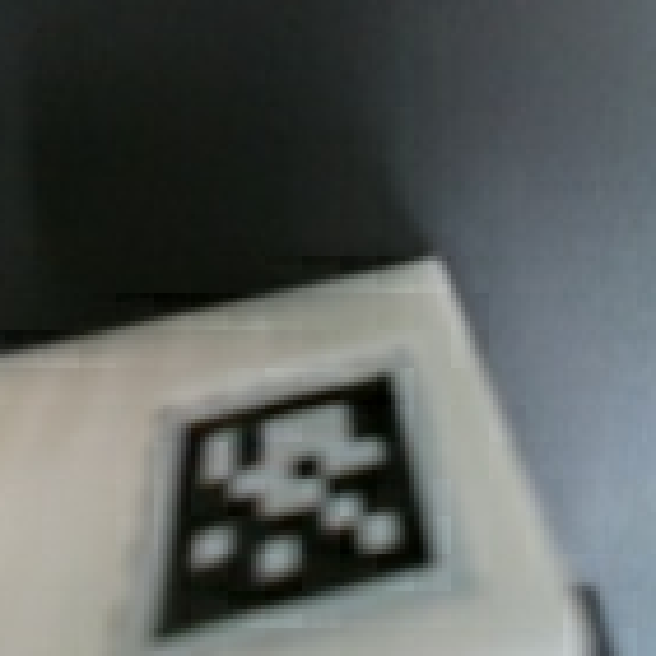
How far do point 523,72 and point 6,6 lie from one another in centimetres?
5.5

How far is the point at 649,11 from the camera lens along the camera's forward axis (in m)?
0.08

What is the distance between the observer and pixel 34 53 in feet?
0.25

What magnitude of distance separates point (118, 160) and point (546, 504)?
5.6cm

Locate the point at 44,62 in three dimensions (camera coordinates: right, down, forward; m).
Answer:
(-0.030, -0.016, 0.077)

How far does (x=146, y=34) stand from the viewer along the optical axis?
77 mm

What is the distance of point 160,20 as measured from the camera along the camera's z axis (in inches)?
3.04

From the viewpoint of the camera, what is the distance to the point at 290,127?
8.1cm

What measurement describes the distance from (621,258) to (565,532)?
21 mm

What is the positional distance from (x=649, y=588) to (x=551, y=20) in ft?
0.15

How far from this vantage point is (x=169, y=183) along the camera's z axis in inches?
3.17

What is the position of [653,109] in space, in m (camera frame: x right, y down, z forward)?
(0.038, -0.014, 0.084)

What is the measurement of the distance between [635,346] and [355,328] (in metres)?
0.04

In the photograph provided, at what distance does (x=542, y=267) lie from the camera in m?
0.09

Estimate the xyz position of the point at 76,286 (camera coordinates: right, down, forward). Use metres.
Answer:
(-0.028, -0.003, 0.082)

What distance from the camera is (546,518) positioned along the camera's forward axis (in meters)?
0.09

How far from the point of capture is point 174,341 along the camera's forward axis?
0.08 meters
